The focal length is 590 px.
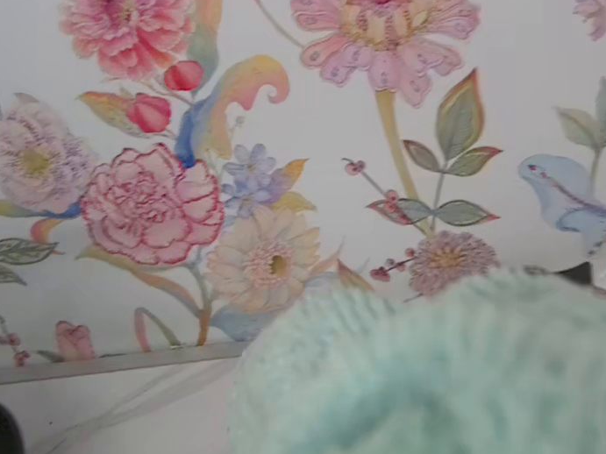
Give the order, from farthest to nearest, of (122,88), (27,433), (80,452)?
(27,433) > (80,452) > (122,88)

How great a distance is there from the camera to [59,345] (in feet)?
2.445

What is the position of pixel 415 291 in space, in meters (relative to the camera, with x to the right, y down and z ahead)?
(0.120, 0.060, 0.615)

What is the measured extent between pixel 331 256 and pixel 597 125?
280mm

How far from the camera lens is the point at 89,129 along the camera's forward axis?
22.57 inches

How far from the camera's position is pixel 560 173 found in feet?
1.685

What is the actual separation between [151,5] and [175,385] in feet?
1.160

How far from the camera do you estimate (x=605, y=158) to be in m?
0.496

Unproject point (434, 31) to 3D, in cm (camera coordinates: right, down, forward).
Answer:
(10.9, -15.1, 46.1)

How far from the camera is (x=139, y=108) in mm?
551

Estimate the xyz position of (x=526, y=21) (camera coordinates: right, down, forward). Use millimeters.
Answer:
(179, -154, 441)

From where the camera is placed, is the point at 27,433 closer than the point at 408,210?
No

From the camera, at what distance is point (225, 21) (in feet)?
1.602

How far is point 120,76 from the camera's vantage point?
53.5cm

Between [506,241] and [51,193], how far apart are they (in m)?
0.460

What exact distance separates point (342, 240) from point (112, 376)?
0.960 ft

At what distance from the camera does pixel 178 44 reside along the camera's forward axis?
50.8cm

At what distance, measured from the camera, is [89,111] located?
0.562 m

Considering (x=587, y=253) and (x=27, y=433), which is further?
(x=27, y=433)

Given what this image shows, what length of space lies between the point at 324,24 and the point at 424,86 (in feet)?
0.322

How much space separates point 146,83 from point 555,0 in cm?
35.6

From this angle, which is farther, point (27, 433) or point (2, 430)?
point (27, 433)

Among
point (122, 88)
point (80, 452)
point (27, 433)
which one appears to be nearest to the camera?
point (122, 88)
